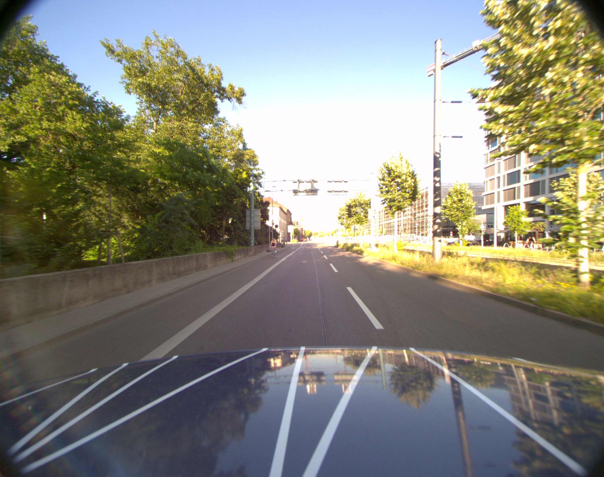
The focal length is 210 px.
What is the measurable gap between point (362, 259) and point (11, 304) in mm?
15152

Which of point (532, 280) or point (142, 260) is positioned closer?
point (532, 280)

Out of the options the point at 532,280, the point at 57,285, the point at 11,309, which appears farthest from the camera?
the point at 532,280

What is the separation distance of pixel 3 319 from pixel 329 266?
424 inches

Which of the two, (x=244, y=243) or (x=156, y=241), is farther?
(x=244, y=243)

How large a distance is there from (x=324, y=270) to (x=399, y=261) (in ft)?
13.5

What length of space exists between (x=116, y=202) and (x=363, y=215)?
68.5 feet

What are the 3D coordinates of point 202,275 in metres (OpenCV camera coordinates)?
(-4.37, 1.49, 9.23)

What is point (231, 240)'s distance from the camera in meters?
20.1

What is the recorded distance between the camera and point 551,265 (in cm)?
1074

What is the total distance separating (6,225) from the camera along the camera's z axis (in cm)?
482

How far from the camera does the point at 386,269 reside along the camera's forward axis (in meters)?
10.5

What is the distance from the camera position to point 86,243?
263 inches

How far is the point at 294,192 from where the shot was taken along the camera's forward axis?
19623 mm

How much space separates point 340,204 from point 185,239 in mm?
27273

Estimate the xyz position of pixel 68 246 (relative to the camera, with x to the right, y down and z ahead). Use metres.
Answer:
(-6.54, 0.15, 5.92)

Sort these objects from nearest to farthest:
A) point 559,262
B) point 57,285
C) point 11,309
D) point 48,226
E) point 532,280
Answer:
point 11,309 < point 57,285 < point 48,226 < point 532,280 < point 559,262

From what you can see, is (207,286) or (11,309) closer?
(11,309)

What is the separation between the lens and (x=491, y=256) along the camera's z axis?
50.5ft

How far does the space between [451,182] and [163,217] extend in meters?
91.1

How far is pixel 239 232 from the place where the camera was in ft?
68.3

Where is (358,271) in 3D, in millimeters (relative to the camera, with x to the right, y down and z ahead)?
(2656, 1480, 10196)

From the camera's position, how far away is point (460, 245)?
24.0 m
